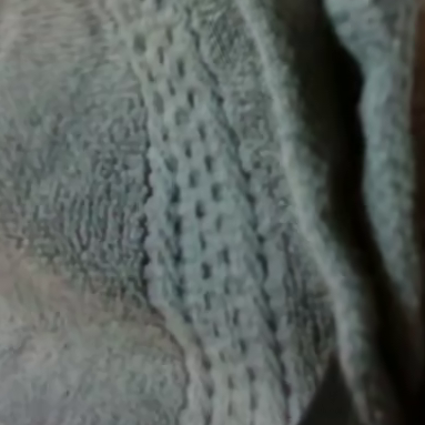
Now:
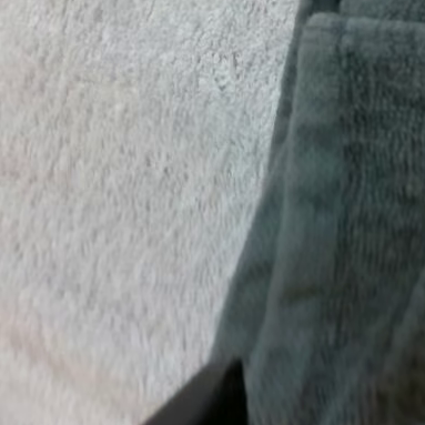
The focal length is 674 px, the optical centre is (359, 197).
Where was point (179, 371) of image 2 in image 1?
out of view
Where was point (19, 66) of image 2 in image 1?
out of view
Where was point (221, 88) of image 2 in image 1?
out of view
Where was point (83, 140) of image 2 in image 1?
out of view
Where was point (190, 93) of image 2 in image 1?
out of view
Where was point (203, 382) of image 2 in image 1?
on the gripper
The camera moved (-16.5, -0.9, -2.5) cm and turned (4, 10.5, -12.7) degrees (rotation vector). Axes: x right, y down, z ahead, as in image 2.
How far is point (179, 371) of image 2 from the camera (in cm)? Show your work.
In image 1: out of view, so can't triangulate
Depth by eye ~ 22.2 cm
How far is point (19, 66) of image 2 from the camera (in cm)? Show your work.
In image 1: out of view, so can't triangulate
Depth by eye ~ 24.5 cm
